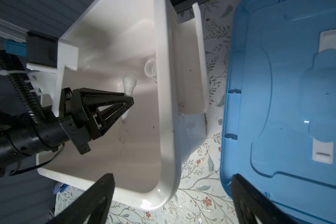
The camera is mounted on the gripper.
Operator: How far are the pincers' tips from the white storage bin @ (164, 97)?
Robot: 6.0 cm
